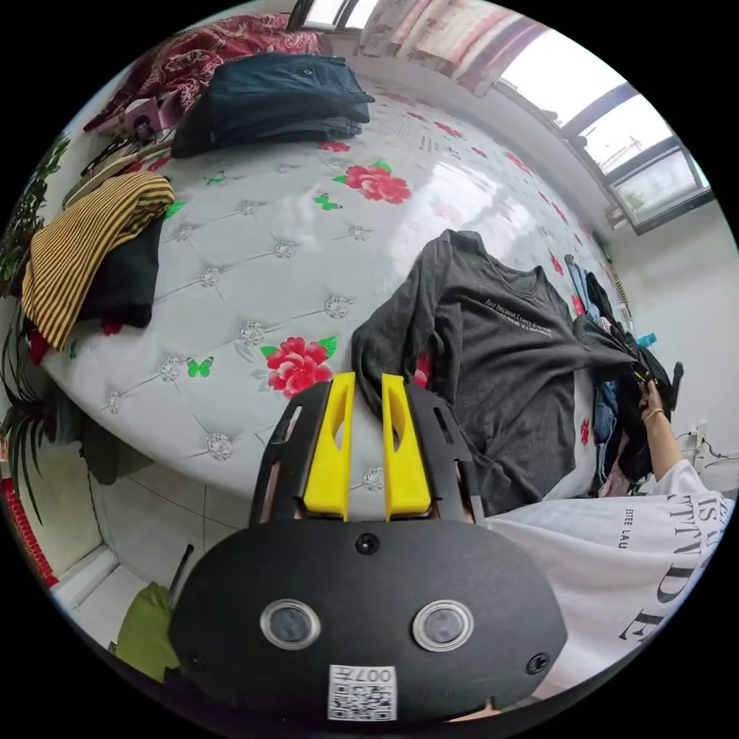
In this picture, how far from the camera is point <551, 285> (centimetres)? Round it.
Close to 45 cm.
Point <462, 526> is how far from the camera (centimetres)? Round it.
5 cm, roughly.
Camera distance of point <393, 314> (centimetres)? Round it.
I'd estimate 29 cm.
Not the pixel distance, the real one: how far is point <546, 396> from point <551, 285> (centimetres)? Round it.
They're about 33 cm apart.
How far is point <266, 249> from where the picture was taken (centimetres)? Round it.
About 26 cm.
Point <266, 249> is how far from point <462, 526> (centimetres)? Round it.
It's about 35 cm.
Check whether the distance from the camera to point <302, 295> is below 20 cm.
No.
What is the distance between the camera and point <546, 396> (centimetres)? Round it.
Around 36 cm.
